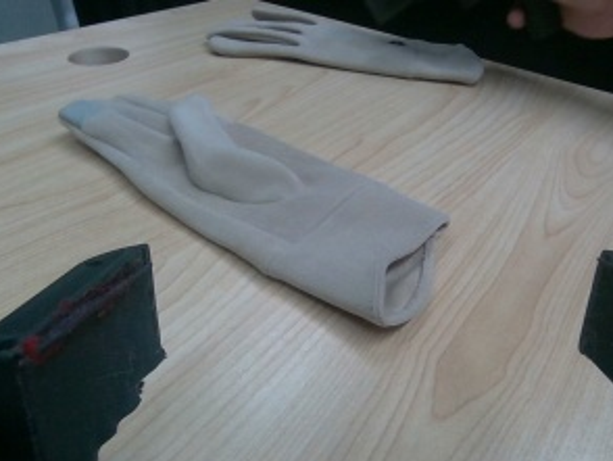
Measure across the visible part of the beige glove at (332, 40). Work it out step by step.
True size ≈ 23.8 cm
Endpoints: (220, 27), (479, 59)
Apparent size = √((479 - 220)² + (59 - 27)²) = 261 px
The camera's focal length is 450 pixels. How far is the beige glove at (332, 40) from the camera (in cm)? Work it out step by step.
Distance from the camera = focal length × true size / apparent size = 450 × 23.8 / 261 = 41.0 cm
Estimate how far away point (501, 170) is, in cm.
28.1
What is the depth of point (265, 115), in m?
0.32
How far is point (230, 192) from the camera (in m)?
0.24
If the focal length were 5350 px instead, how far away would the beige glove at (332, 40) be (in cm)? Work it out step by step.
Distance from the camera = focal length × true size / apparent size = 5350 × 23.8 / 261 = 487.9 cm
